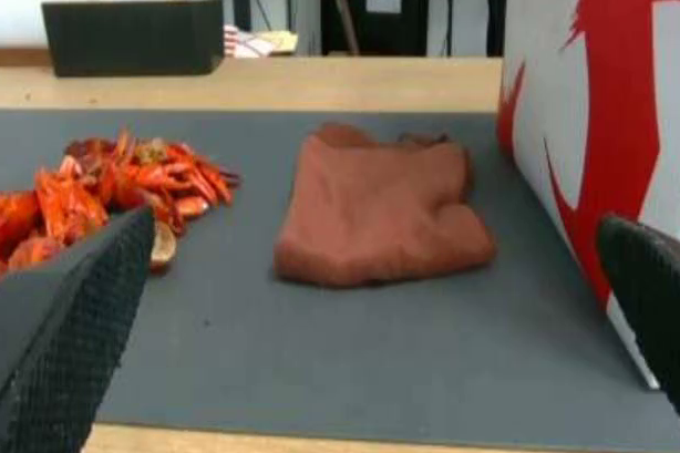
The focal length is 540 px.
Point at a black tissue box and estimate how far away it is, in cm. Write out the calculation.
Location: (99, 37)
Edges: (48, 38), (222, 35)
Apparent span = √((222 − 48)² + (38 − 35)²) = 174 px
Physical span ≈ 24.1 cm
Depth = focal length × physical span / apparent span = 540 × 24.1 / 174 = 74.8 cm
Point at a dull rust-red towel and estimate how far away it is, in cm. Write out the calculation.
Location: (379, 212)
Edges: (291, 198), (486, 229)
Apparent span = √((486 − 291)² + (229 − 198)²) = 197 px
Physical span ≈ 12.8 cm
Depth = focal length × physical span / apparent span = 540 × 12.8 / 197 = 35.1 cm
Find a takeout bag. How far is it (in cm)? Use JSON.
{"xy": [678, 98], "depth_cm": 22.6}
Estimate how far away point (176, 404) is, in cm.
24.9
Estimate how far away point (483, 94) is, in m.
0.65
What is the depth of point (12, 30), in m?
0.87
